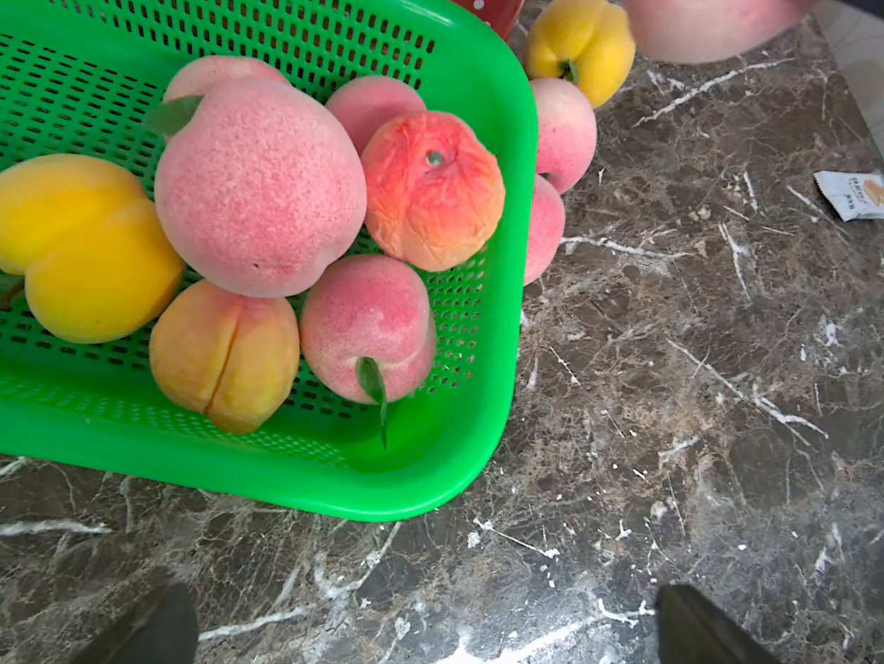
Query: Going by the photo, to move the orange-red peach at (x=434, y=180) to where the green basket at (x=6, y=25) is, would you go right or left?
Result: left
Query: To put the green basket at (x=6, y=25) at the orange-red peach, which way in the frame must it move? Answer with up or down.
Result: down
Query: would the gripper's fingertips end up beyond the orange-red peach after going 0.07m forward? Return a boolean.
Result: false
